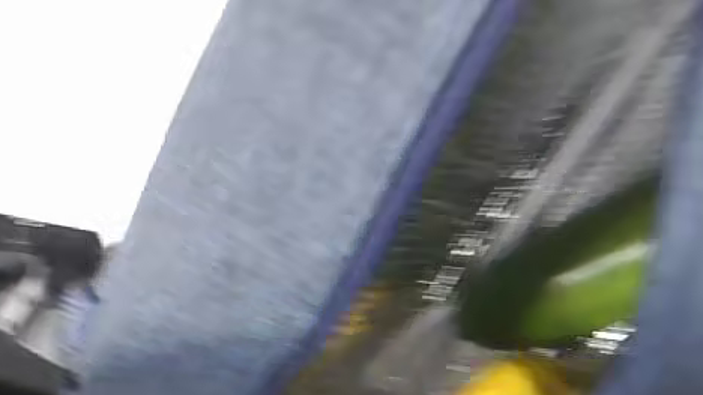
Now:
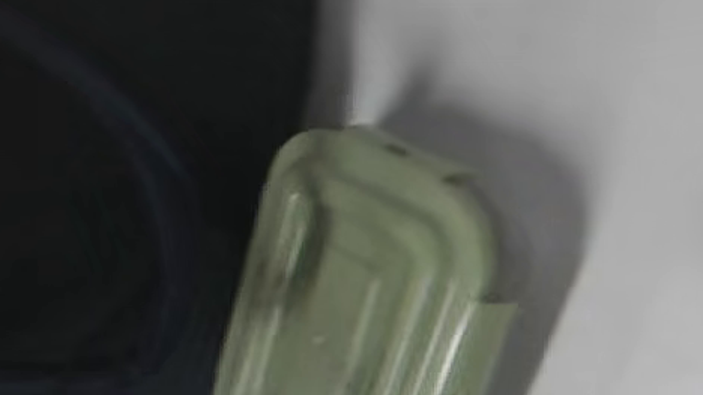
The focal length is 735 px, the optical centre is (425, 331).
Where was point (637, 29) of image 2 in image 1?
out of view
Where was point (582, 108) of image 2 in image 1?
out of view
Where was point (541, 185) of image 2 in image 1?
out of view
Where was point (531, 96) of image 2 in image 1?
out of view
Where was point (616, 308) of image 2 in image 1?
out of view
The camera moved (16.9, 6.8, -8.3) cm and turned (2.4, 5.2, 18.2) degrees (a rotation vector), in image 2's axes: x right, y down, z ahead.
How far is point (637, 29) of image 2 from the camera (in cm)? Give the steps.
In image 1: out of view, so can't triangulate
Estimated depth ≈ 25.0 cm
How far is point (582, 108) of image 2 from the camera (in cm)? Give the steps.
In image 1: out of view, so can't triangulate
Estimated depth ≈ 26.3 cm
